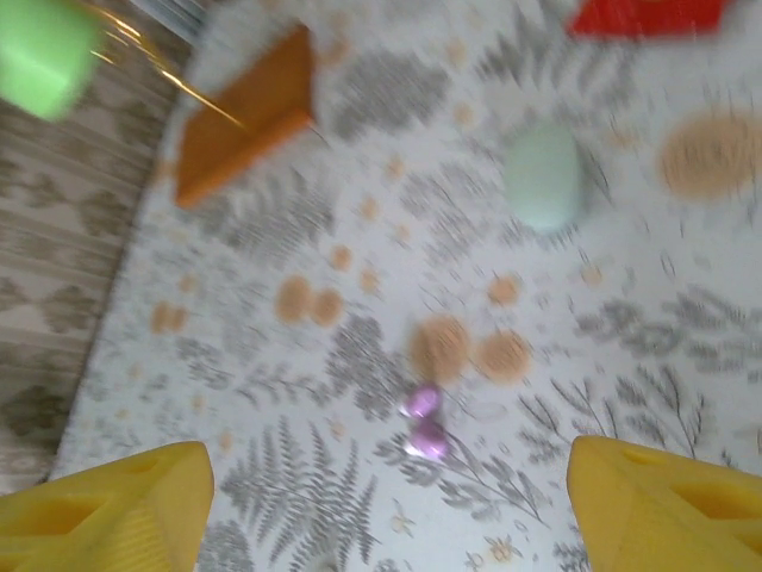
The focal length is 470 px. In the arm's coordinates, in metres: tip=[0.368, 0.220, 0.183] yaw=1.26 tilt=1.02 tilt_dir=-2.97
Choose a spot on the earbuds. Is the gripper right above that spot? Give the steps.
Earbuds: pixel (423, 420)
Spot straight below the gripper: (604, 471)
Offset right in the image ≈ -0.093 m
Offset up in the image ≈ 0.032 m
Image right, in the arm's axes = (cos(yaw), sin(yaw)) = (cos(1.26), sin(1.26)) = (0.306, 0.952)
Image up, in the arm's axes = (-sin(yaw), cos(yaw)) = (-0.952, 0.306)
Move = offset right * image right + offset up * image up = -0.093 * (0.306, 0.952) + 0.032 * (-0.952, 0.306) = (-0.059, -0.079) m
New position = tip + move = (0.368, 0.220) + (-0.059, -0.079) = (0.309, 0.141) m
Length of the move = sqrt((-0.059)^2 + (-0.079)^2) = 0.099 m
Lined up (within 0.02 m)? 0.099 >= 0.02, so no
